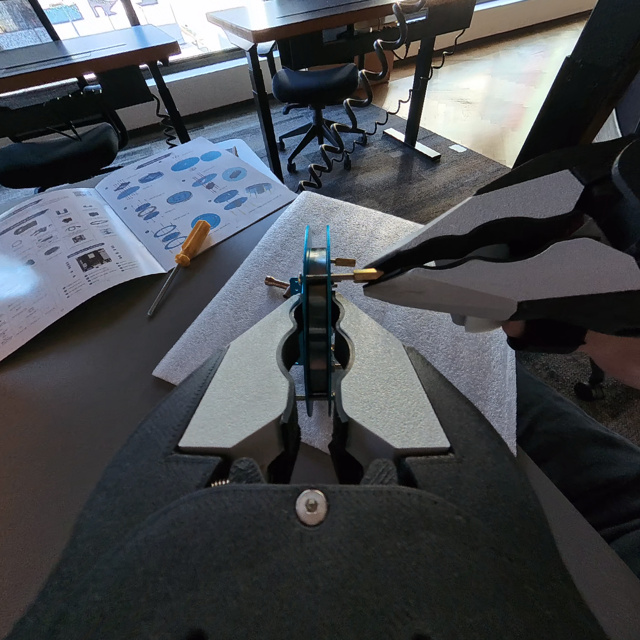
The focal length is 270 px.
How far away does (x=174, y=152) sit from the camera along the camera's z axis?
482 mm

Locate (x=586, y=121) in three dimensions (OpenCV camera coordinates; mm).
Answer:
(361, -269, 364)

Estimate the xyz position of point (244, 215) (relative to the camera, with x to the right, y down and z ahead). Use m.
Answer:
(-0.105, -0.145, 0.373)

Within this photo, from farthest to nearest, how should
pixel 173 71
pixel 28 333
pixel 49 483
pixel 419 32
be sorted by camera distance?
pixel 173 71
pixel 419 32
pixel 28 333
pixel 49 483

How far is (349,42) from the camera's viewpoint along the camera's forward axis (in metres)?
1.102

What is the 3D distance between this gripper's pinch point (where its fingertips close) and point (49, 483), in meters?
0.238

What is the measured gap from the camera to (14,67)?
0.867 metres

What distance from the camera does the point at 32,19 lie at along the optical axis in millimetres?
1179

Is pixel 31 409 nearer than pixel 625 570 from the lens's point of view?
No

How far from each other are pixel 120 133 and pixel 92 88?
0.501m

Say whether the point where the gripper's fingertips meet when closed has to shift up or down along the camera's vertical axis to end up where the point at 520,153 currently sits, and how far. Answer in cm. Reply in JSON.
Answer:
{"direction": "up", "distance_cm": 26.3}

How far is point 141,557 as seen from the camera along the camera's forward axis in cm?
4.4

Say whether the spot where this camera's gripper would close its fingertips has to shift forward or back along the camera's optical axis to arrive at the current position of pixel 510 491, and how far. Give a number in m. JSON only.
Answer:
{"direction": "back", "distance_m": 0.097}

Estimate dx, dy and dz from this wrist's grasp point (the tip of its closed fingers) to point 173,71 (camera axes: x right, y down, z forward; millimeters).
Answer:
(-1368, -2305, 2350)

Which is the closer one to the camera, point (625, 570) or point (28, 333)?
point (625, 570)

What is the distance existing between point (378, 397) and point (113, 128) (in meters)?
1.958

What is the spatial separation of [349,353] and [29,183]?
1.798m

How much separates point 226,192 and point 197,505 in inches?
17.30

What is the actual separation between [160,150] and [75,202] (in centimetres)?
246.7

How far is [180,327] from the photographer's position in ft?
0.880

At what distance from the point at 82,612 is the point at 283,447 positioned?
0.044m

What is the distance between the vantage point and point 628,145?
0.115 meters

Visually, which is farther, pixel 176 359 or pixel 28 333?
pixel 28 333

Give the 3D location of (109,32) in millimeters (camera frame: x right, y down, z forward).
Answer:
(-903, -1235, 1153)

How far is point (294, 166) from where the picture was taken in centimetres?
186.4

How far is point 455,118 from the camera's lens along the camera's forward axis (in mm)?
2189

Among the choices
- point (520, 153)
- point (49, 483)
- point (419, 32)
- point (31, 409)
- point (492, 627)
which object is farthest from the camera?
point (419, 32)
